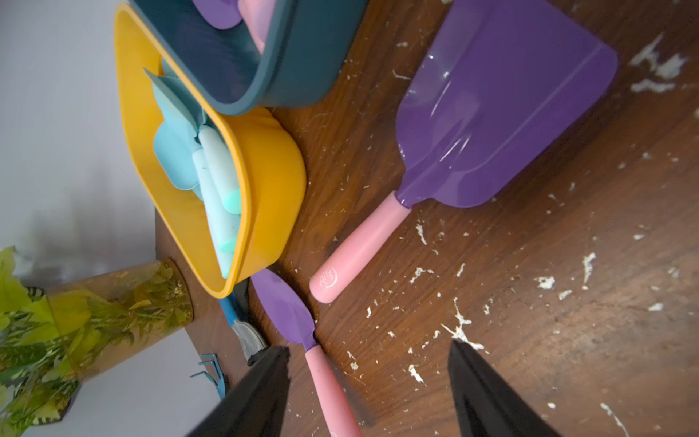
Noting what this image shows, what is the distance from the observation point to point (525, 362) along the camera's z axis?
0.143 metres

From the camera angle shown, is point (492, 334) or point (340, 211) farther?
point (340, 211)

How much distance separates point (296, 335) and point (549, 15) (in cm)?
31.4

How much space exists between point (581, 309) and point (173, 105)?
360 millimetres

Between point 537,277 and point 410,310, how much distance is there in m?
0.086

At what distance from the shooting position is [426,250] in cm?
16.7

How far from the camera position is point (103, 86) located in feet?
1.239

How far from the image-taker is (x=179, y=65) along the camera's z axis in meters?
0.158

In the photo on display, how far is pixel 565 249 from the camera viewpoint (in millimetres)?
121

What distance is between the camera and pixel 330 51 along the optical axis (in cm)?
15.6

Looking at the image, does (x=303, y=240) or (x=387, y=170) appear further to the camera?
(x=303, y=240)

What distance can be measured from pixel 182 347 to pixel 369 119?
2.301 feet

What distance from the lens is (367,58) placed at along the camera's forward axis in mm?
164

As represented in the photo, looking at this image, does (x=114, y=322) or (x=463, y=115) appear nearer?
(x=463, y=115)

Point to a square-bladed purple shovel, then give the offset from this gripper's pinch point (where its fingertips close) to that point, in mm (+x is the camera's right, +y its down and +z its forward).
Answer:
(503, 109), offset (67, -100, 21)

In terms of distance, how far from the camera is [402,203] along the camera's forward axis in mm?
158

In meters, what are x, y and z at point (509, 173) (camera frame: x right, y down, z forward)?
(0.074, -0.022, 0.123)

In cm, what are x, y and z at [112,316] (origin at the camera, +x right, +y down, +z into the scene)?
(-43.5, 15.7, 42.7)
